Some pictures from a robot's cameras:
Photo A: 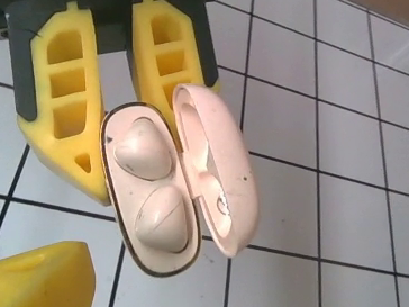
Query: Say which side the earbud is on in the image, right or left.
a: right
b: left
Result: b
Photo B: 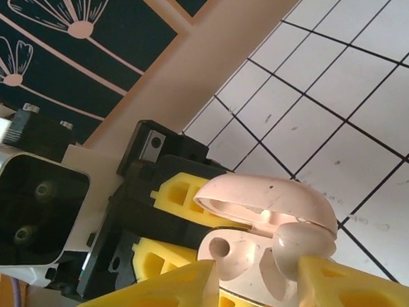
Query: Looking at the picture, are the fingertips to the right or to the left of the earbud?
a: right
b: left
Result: b
